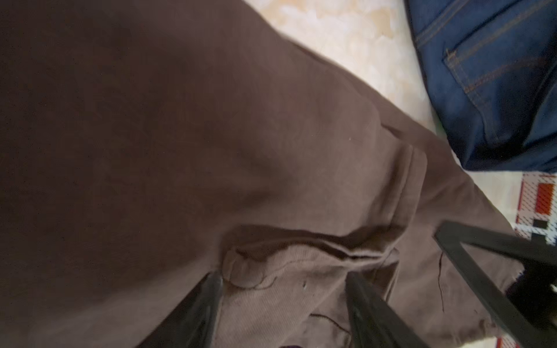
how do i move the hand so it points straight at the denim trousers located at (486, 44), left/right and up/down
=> right by 21.5 cm; up by 10.8 cm
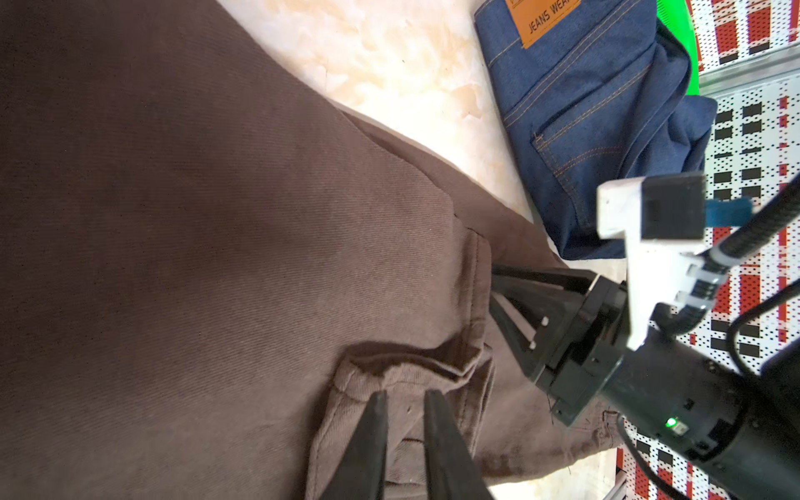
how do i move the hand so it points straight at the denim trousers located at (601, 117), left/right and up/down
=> right by 19.5 cm; up by 7.0 cm
